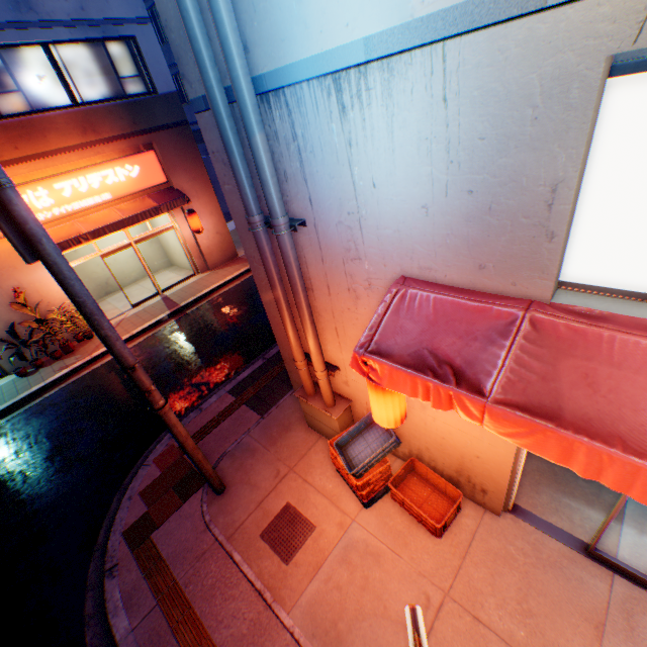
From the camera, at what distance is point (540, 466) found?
525 centimetres

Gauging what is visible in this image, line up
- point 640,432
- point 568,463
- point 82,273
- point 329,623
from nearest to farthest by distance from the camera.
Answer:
point 640,432 < point 568,463 < point 329,623 < point 82,273

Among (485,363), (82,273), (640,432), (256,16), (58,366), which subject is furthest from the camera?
(82,273)

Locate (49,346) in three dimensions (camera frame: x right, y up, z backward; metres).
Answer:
(-9.02, -0.75, -10.63)

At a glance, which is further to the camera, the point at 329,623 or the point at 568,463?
the point at 329,623

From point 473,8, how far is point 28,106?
1352 cm

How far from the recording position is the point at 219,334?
10.9 meters

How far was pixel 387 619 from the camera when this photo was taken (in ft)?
13.5

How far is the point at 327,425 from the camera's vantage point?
612 centimetres

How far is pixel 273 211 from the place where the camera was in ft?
12.6

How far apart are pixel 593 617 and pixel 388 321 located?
430 centimetres

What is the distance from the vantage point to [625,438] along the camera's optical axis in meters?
2.04

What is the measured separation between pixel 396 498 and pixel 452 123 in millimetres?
5084

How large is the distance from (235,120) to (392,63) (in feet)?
7.30

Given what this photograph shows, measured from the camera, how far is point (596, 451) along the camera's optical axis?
6.64 feet

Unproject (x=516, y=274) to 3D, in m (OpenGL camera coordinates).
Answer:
(1.62, 0.41, -2.72)

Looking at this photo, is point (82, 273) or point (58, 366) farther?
point (82, 273)

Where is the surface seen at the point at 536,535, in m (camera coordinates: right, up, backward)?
(2.98, -2.96, -4.53)

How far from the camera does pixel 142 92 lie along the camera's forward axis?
1188cm

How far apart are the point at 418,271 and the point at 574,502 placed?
4.40 meters

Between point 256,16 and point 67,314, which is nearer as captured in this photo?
point 256,16

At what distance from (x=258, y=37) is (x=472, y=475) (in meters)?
5.89

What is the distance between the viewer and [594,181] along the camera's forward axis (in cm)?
225
